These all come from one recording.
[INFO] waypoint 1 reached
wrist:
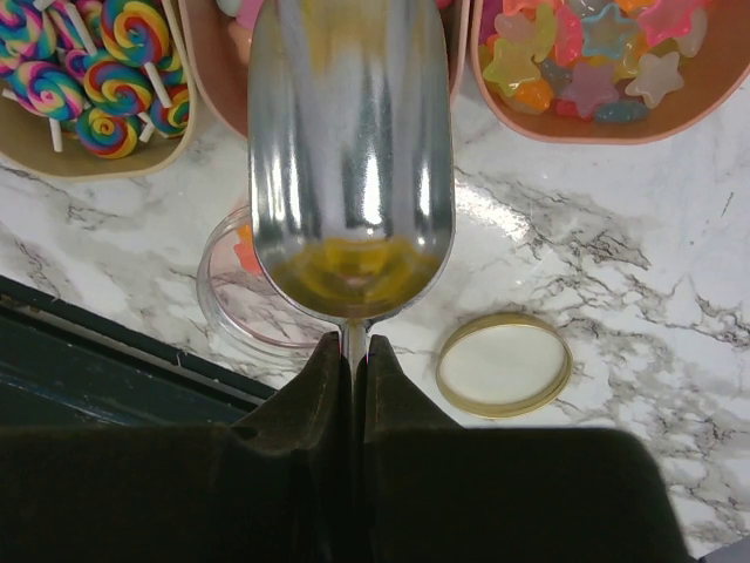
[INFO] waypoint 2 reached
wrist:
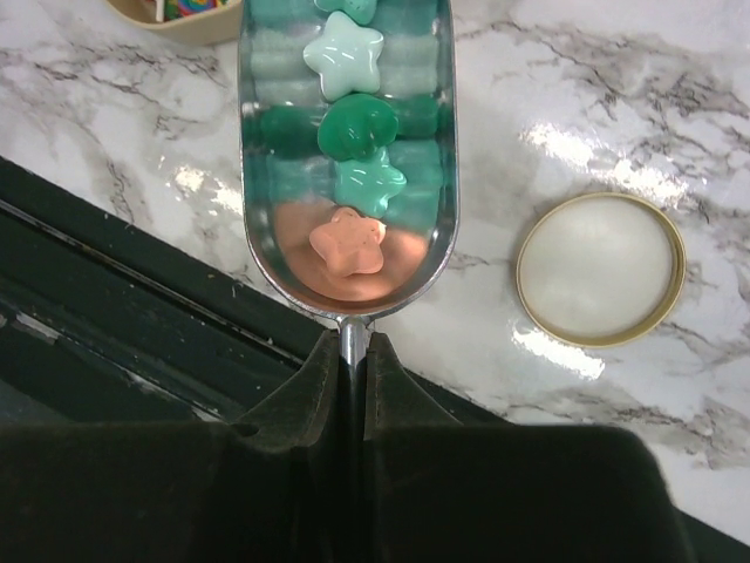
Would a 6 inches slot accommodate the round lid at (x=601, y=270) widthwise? Yes
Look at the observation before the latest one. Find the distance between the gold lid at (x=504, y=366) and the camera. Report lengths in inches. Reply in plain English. I'd say 12.0 inches.
